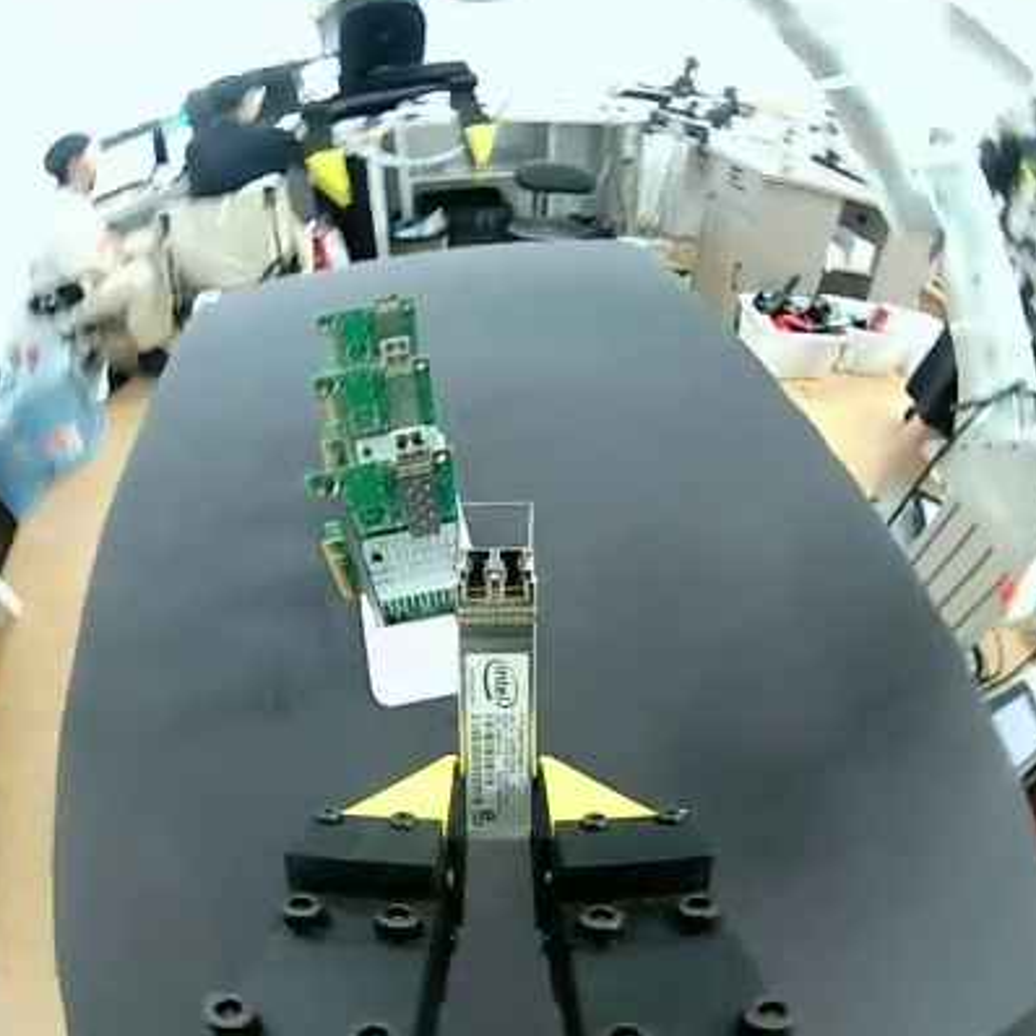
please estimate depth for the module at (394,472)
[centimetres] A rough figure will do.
I'd say 23 cm.
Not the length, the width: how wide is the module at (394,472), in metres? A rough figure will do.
My estimate is 0.06 m.
